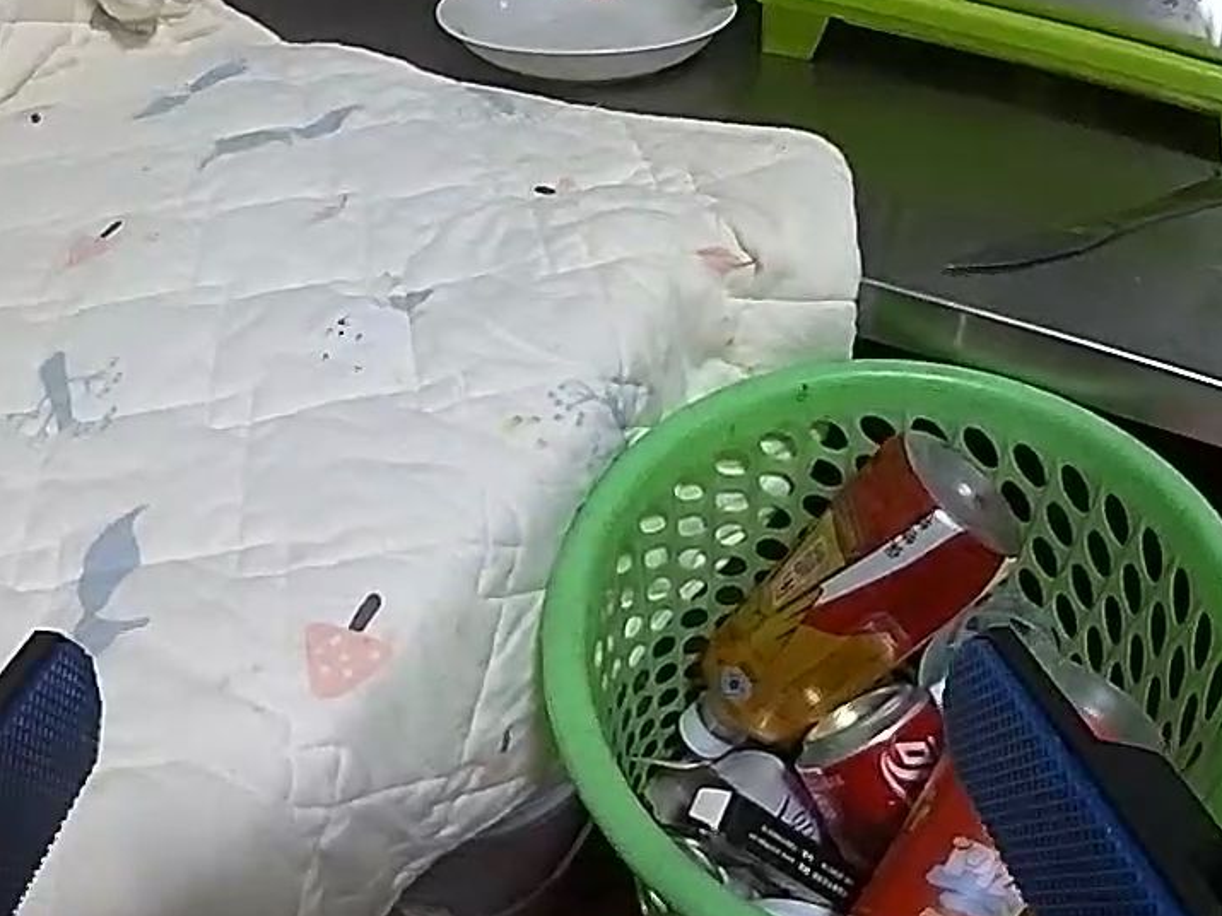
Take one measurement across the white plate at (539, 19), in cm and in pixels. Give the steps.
Real size ≈ 18.1 cm
Edge pixels: (438, 21), (728, 21)
Apparent size = 728 - 438 = 290 px
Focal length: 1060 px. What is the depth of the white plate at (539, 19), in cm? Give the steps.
Distance = focal length * real size / apparent size = 1060 * 18.1 / 290 = 66.2 cm
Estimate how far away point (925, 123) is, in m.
0.550
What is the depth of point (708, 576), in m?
0.455
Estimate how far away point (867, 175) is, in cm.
50.7
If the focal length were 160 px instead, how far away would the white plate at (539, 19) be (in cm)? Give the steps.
Distance = focal length * real size / apparent size = 160 * 18.1 / 290 = 10.0 cm
